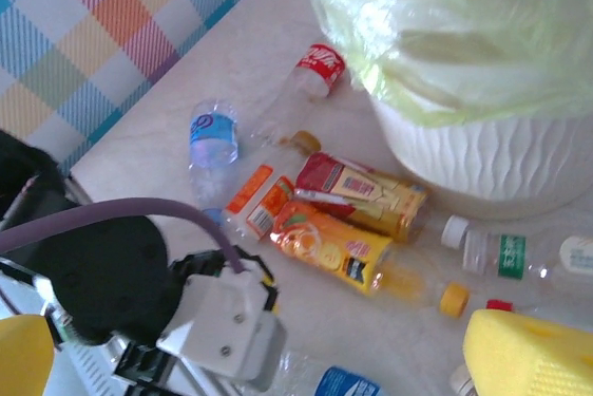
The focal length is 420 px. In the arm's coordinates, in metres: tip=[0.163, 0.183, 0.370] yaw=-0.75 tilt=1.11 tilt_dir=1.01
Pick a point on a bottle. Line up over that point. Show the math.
Bottle: pixel (253, 207)
Where the gripper would land: below the picture
Gap right in the picture ≈ -0.120 m
Gap up in the picture ≈ 0.231 m
Picture right, in the arm's axes = (cos(yaw), sin(yaw)) = (cos(-0.75), sin(-0.75)) = (0.732, -0.682)
Picture up, in the arm's axes = (-sin(yaw), cos(yaw)) = (0.682, 0.732)
Move = gap right * picture right + gap up * picture up = -0.120 * (0.732, -0.682) + 0.231 * (0.682, 0.732) = (0.070, 0.251) m
Goal = tip + move = (0.163, 0.183) + (0.070, 0.251) = (0.233, 0.434) m
Length of the move = sqrt(0.070^2 + 0.251^2) = 0.261 m
Lined up to begin with (within 0.02 m)? 0.261 >= 0.02, so no
